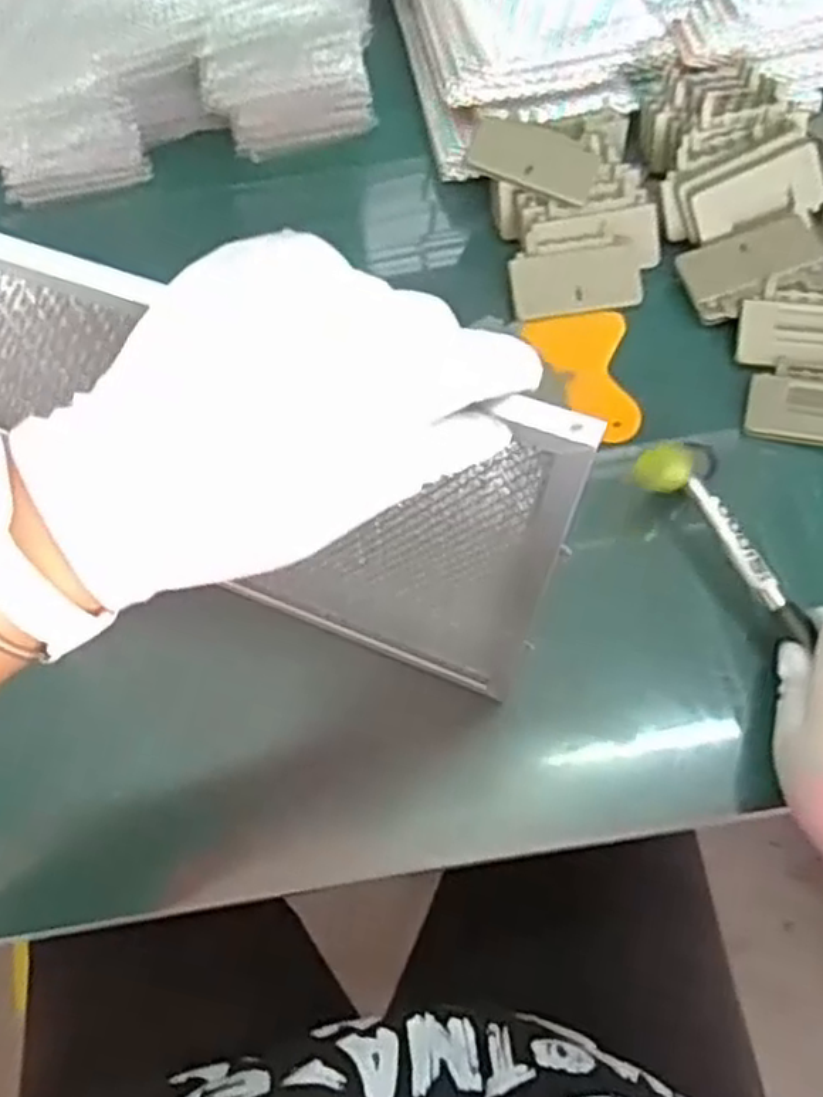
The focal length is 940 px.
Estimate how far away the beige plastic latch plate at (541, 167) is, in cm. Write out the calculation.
Endpoints: (470, 135), (596, 179)
Real size ~ 8.9 cm
Size in the image = sqrt((596 - 470)**2 + (179 - 135)**2) = 133 px
Distance from the camera = focal length * real size / size in the image = 940 * 8.9 / 133 = 62.9 cm
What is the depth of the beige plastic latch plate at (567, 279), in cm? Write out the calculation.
Endpoints: (510, 289), (642, 274)
Real size ~ 8.9 cm
Size in the image = sqrt((642 - 510)**2 + (289 - 274)**2) = 133 px
Distance from the camera = focal length * real size / size in the image = 940 * 8.9 / 133 = 62.9 cm
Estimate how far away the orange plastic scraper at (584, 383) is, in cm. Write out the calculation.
Endpoints: (584, 313), (608, 445)
Real size ~ 8.7 cm
Size in the image = sqrt((608 - 584)**2 + (445 - 313)**2) = 134 px
Distance from the camera = focal length * real size / size in the image = 940 * 8.7 / 134 = 61.0 cm
